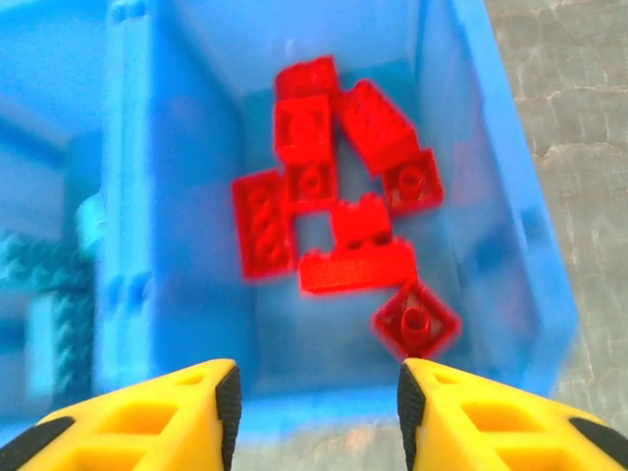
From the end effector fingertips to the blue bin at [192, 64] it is 189 mm.
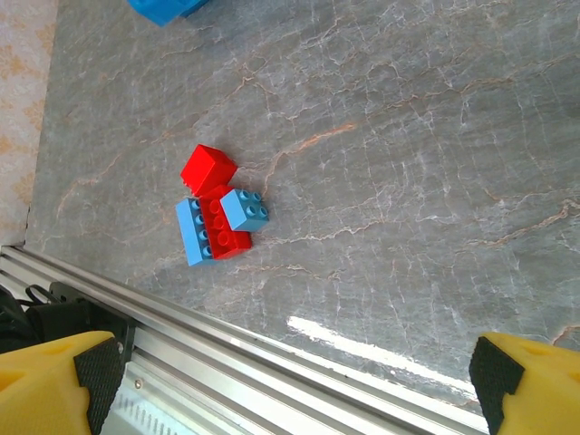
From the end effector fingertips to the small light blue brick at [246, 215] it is 216 mm.
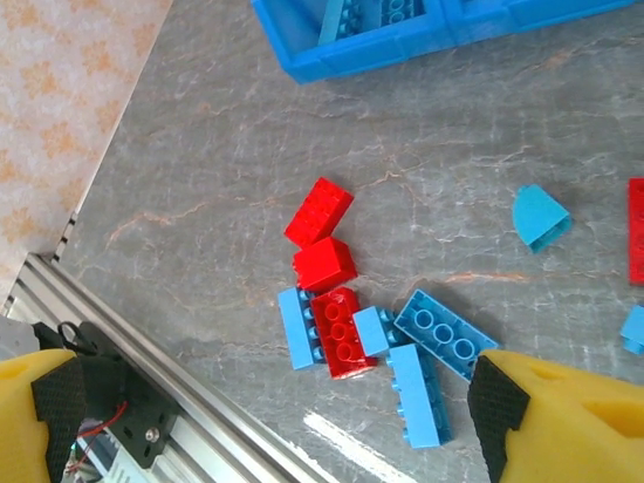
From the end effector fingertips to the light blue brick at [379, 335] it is 253 mm.
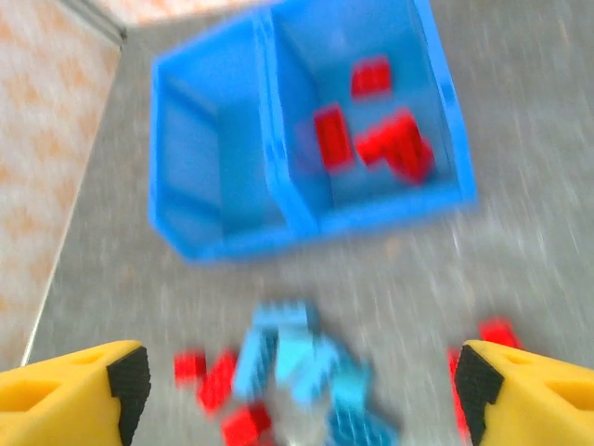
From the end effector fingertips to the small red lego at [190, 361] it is 373 mm.
